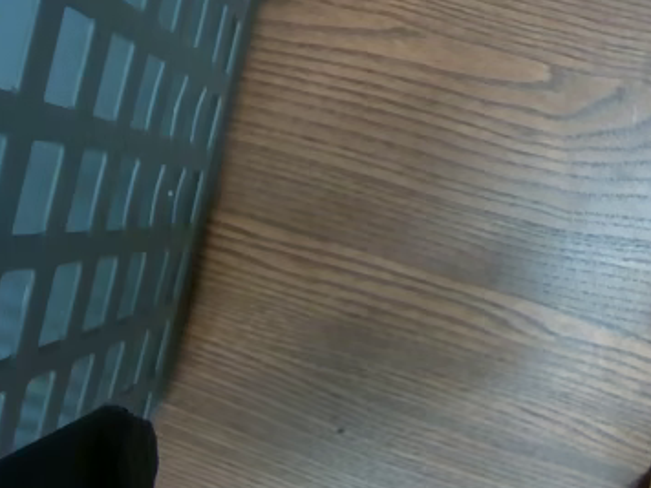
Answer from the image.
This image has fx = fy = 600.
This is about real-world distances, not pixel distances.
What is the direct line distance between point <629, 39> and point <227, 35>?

20.2cm.

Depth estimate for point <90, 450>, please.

9.0cm.

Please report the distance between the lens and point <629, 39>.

28.4cm.

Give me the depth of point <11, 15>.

15.0cm.

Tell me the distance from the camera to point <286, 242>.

33.3cm.

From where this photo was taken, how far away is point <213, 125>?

30.0cm.

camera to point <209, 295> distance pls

34.5cm.

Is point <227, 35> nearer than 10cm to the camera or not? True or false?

False.

